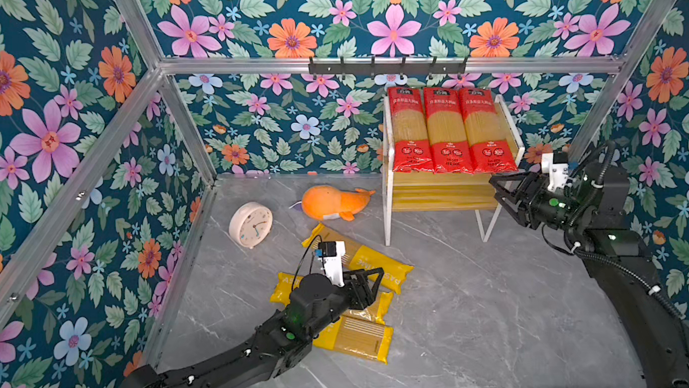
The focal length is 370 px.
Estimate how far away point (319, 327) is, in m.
0.674
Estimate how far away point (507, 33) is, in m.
0.901
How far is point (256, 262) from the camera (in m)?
1.037
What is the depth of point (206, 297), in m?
0.972
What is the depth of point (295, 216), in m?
1.123
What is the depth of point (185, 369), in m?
0.486
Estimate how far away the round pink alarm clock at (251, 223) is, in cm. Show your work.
Edges: (235, 239), (267, 207)
Real size ≈ 12.6 cm
Size in pixels = √((267 − 235)² + (239 − 207)²) = 45 px
Distance = focal length × real size / size in pixels = 370 × 12.6 / 45 = 103.6 cm
